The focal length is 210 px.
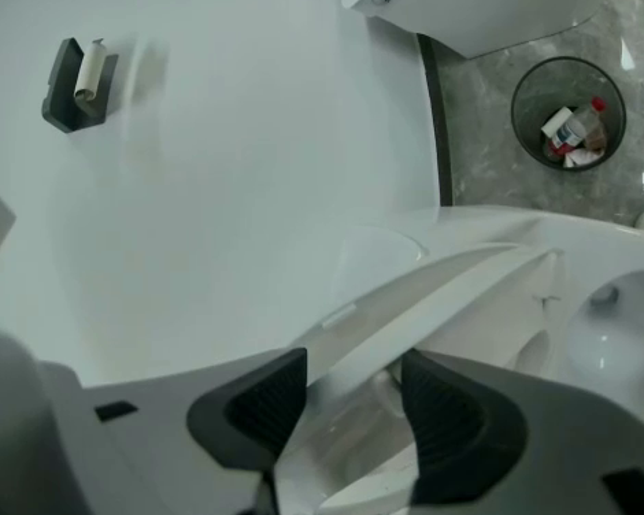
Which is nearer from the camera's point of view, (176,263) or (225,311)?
(176,263)

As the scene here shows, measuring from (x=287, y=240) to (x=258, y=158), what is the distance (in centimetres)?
19.4

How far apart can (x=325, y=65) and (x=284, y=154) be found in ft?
0.97

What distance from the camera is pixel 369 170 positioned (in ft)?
1.77

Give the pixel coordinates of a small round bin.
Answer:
(567, 112)

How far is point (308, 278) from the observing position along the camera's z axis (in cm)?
51.7

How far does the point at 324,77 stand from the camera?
1.443 feet

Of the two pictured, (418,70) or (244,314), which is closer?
(244,314)

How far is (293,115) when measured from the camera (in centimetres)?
43.3

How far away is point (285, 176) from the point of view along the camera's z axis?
45.4 cm

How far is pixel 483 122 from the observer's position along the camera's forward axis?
50.3cm

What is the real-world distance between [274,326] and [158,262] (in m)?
0.29

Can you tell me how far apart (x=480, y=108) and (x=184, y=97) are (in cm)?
87.1

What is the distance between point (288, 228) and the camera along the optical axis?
0.48m

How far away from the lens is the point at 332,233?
0.53m

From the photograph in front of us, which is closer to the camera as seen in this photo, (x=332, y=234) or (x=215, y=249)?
(x=215, y=249)

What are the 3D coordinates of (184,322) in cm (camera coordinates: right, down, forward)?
(-30.0, 14.1, 40.7)

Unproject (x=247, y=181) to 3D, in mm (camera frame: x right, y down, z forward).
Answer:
(-162, -160, 421)
